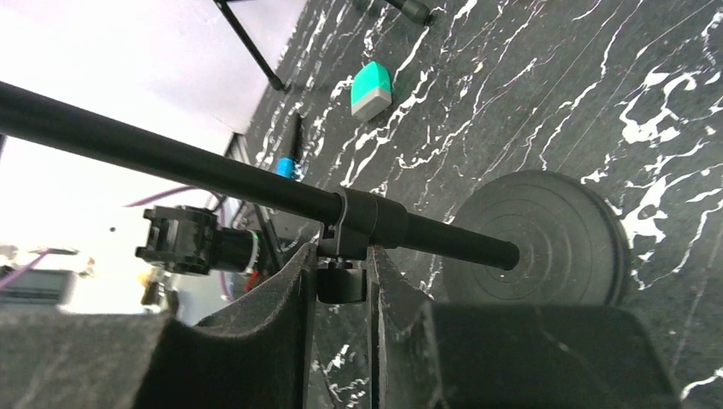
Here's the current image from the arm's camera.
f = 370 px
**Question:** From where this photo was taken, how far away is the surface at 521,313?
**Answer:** I'd estimate 34 mm.

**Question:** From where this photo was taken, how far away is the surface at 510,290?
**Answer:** I'd estimate 216 mm.

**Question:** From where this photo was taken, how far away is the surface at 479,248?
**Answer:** I'd estimate 189 mm.

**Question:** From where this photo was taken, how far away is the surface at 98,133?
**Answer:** I'd estimate 94 mm.

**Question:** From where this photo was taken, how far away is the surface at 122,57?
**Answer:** I'd estimate 578 mm.

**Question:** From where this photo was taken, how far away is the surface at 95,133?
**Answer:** I'd estimate 94 mm.

